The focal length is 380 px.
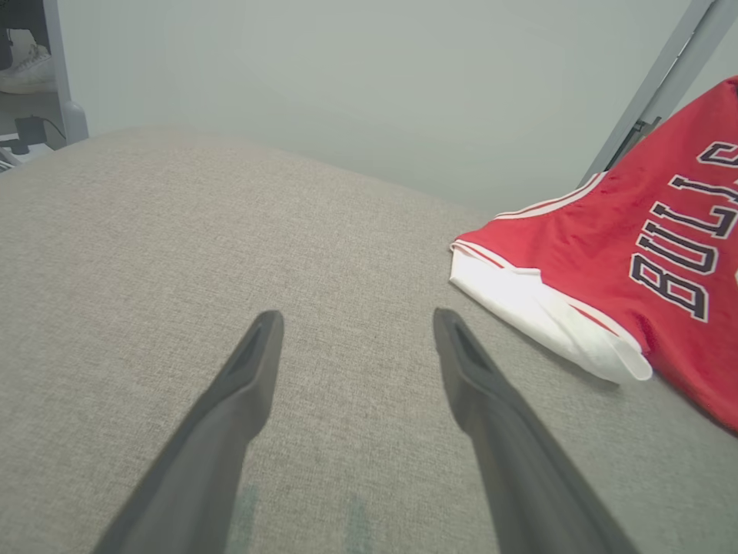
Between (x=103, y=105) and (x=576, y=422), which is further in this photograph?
(x=103, y=105)

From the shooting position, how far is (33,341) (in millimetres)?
173

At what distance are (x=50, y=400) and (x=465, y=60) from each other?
663 millimetres

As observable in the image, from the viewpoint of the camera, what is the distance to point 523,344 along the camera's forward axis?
253 millimetres

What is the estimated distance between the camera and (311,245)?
282 mm

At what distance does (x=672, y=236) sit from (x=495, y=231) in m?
0.138

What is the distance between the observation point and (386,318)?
0.238 metres

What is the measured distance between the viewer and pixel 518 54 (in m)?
0.592

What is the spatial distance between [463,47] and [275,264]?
52.7 cm

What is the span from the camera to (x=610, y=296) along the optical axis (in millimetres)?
290

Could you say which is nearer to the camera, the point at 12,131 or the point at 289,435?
the point at 289,435

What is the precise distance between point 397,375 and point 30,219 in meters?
0.259

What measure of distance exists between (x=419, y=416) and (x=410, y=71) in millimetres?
590

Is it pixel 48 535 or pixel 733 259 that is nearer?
pixel 48 535

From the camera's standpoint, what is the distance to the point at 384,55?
0.611 meters

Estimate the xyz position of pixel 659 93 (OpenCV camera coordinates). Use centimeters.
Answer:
(46.7, -29.5, 60.5)

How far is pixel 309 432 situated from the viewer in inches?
6.74

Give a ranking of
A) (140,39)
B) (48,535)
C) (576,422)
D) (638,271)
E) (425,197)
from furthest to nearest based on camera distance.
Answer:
(140,39), (425,197), (638,271), (576,422), (48,535)

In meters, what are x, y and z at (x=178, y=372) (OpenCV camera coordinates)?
(-0.091, 0.046, 0.177)

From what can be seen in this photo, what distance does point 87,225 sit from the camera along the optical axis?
0.246m

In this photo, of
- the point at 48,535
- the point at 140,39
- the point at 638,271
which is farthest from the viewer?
the point at 140,39

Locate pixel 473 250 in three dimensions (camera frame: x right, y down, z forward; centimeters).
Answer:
(8.6, -2.2, 31.4)

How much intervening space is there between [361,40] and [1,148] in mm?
977
